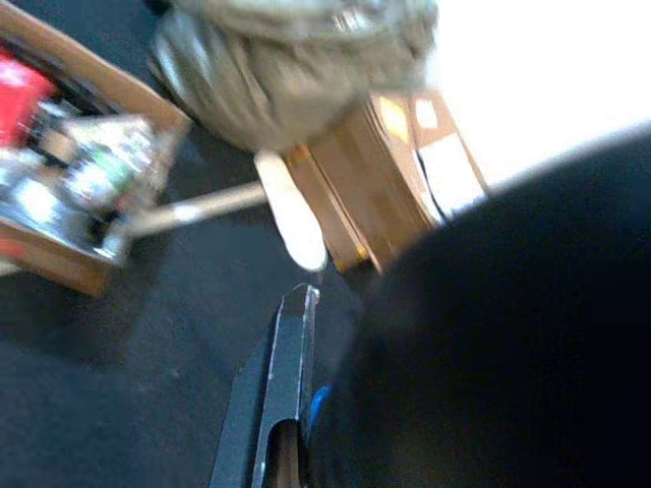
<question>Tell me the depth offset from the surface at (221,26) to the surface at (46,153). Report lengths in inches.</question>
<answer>about -4.0 inches</answer>
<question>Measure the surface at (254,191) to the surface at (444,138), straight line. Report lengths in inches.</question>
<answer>about 19.6 inches</answer>
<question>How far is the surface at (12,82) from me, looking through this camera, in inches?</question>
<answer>about 24.9 inches</answer>
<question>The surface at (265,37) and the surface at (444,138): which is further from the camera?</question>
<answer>the surface at (444,138)</answer>
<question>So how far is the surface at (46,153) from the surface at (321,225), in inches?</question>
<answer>about 24.2 inches</answer>
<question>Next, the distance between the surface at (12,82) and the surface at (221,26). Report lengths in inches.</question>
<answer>about 13.7 inches</answer>
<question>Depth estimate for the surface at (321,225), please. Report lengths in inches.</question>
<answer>about 42.3 inches</answer>
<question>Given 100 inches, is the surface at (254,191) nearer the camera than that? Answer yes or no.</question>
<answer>yes</answer>
